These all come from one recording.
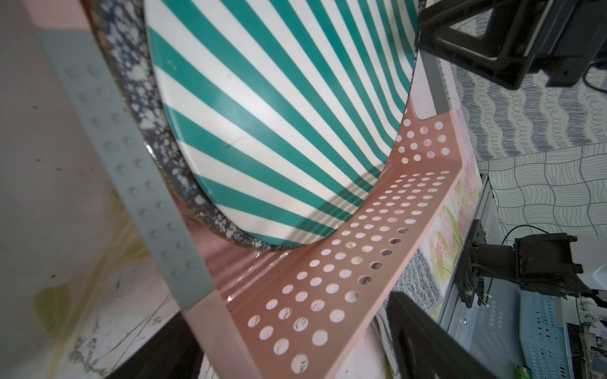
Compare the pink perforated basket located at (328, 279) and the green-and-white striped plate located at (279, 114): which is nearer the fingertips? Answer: the pink perforated basket
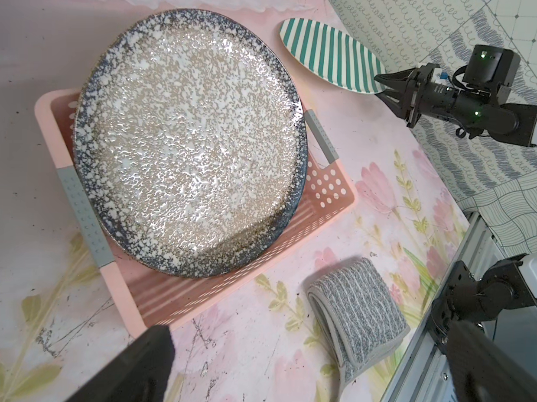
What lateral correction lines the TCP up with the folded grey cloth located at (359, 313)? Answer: right 66 millimeters
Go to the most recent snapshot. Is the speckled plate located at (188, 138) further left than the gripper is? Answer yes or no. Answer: yes
